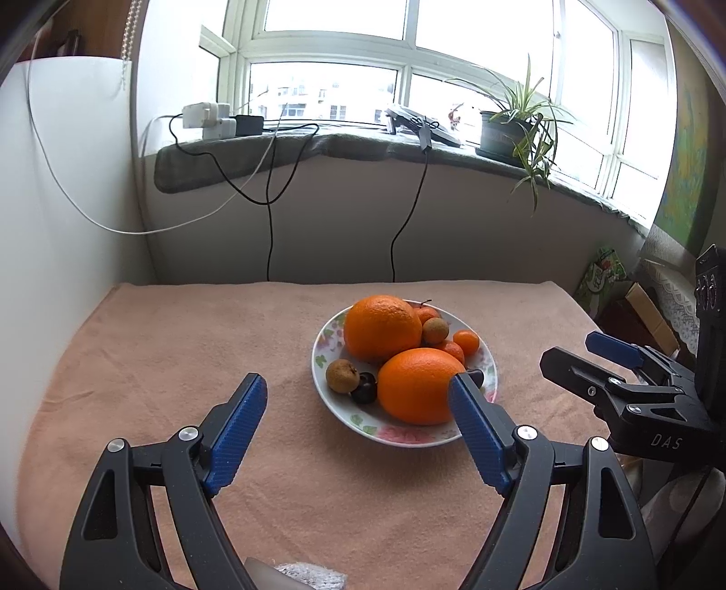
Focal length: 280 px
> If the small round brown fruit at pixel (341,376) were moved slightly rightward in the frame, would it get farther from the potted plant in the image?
No.
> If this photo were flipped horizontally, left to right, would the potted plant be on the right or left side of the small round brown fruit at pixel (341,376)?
Left.
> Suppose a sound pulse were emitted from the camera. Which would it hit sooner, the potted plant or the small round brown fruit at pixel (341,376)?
The small round brown fruit.
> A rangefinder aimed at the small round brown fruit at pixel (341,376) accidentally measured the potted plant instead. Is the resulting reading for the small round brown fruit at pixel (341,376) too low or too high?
Too high.
